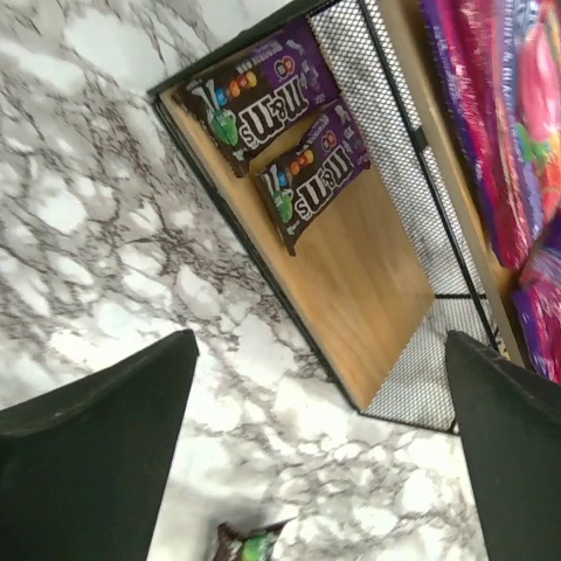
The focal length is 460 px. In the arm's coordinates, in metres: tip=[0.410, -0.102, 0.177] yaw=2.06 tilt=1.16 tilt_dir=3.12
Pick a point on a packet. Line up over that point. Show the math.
Packet: pixel (246, 99)
Where the gripper would land: (115, 329)
Error right in the image ≈ 0.064 m
Error up in the image ≈ 0.143 m
Image right, in the arm's axes = (cos(yaw), sin(yaw)) = (cos(2.06), sin(2.06)) = (-0.470, 0.883)
Image up, in the arm's axes = (-sin(yaw), cos(yaw)) = (-0.883, -0.470)
Move = error right × image right + error up × image up = 0.064 × (-0.470, 0.883) + 0.143 × (-0.883, -0.470) = (-0.156, -0.011) m
Goal = tip + move = (0.410, -0.102) + (-0.156, -0.011) = (0.254, -0.113) m
Length of the move = √((-0.156)² + (-0.011)²) = 0.156 m
Lined up already (within 0.02 m)? 0.156 ≥ 0.02, so no
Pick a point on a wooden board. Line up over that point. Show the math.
Wooden board: pixel (354, 283)
Where the gripper would land: (115, 329)
Error right in the image ≈ 0.187 m
Error up in the image ≈ 0.032 m
Image right, in the arm's axes = (cos(yaw), sin(yaw)) = (cos(2.06), sin(2.06)) = (-0.470, 0.883)
Image up, in the arm's axes = (-sin(yaw), cos(yaw)) = (-0.883, -0.470)
Move = error right × image right + error up × image up = 0.187 × (-0.470, 0.883) + 0.032 × (-0.883, -0.470) = (-0.116, 0.150) m
Goal = tip + move = (0.410, -0.102) + (-0.116, 0.150) = (0.294, 0.048) m
Length of the move = √((-0.116)² + 0.150²) = 0.190 m
Lined up already (within 0.02 m)? 0.190 ≥ 0.02, so no
